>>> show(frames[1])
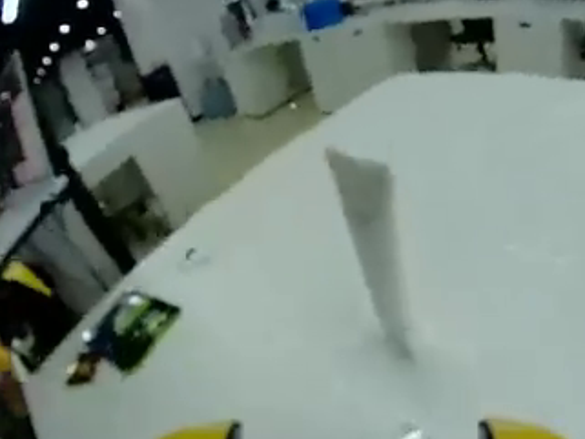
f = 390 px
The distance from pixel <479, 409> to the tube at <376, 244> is 15.0 cm.
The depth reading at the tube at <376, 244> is 24.3 cm.
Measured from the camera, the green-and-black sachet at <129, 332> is 46.9 cm away.
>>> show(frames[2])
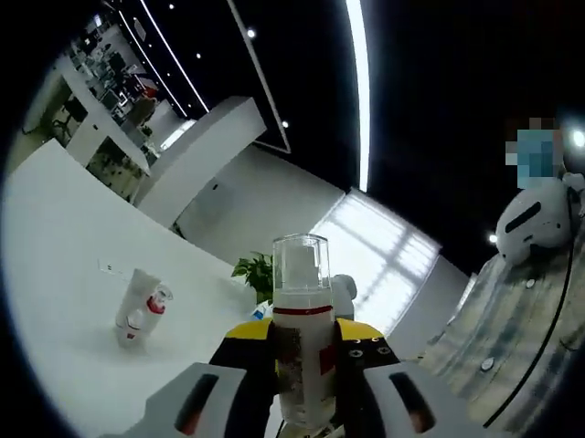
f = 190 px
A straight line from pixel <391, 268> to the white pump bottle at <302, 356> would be 258.6 cm long.
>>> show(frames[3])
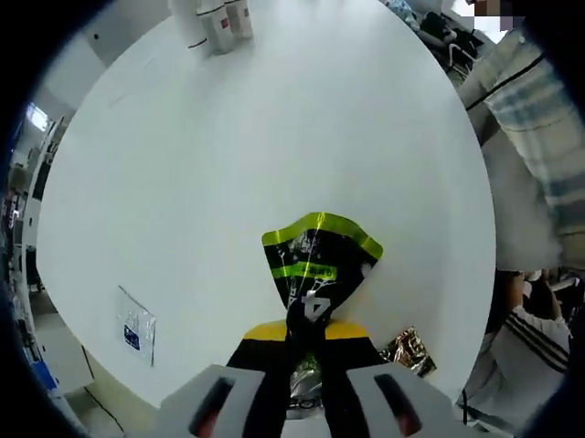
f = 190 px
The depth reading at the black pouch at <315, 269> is 9.3 cm.
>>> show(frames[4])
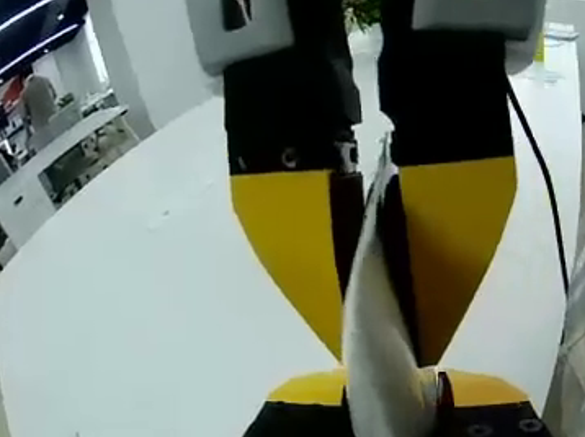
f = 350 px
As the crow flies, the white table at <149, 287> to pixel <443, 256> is 45.5 cm.
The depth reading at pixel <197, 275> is 43.0 cm.
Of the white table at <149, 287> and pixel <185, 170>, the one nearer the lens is the white table at <149, 287>.
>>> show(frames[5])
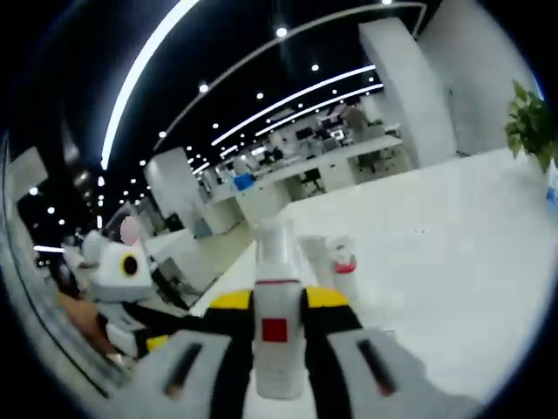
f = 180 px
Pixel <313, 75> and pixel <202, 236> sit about 480.7 cm from each other.
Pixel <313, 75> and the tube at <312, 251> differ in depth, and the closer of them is the tube at <312, 251>.
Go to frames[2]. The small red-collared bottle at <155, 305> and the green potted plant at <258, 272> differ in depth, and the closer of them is the small red-collared bottle.
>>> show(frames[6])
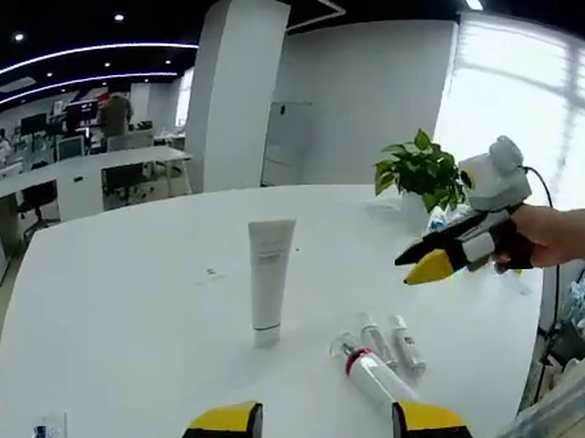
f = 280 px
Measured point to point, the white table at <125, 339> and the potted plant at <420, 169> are 101.3 cm apart.
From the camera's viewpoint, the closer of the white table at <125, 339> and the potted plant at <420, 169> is the white table.
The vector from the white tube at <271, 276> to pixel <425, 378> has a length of 27.2 cm.
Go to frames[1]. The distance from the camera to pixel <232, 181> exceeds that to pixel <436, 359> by 229.5 cm.
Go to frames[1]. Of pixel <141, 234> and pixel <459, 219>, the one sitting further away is pixel <141, 234>.
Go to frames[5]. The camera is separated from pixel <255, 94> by 377.4 cm.
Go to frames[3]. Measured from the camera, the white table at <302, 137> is 14.3 cm away.
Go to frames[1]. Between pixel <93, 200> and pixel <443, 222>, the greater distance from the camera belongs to pixel <93, 200>.
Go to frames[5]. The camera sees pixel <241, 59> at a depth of 200.7 cm.
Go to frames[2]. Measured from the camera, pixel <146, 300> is 26.1 cm away.
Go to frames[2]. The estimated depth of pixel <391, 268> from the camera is 233.7 cm.
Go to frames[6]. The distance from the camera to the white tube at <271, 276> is 34.0 cm.
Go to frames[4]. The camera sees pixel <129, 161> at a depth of 93.6 cm.
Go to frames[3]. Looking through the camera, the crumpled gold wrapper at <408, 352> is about 11.0 cm away.
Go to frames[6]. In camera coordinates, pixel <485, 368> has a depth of 33.6 cm.
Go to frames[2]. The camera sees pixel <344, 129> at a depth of 232.1 cm.
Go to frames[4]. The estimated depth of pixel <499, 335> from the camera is 23.4 cm.
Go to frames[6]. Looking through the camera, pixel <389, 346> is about 36.7 cm away.
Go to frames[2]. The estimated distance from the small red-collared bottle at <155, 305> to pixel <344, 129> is 269.5 cm.
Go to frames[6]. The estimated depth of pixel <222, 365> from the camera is 32.9 cm.
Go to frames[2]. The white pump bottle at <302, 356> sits 8.7 cm from the camera.
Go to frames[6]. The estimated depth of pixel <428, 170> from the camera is 91.4 cm.
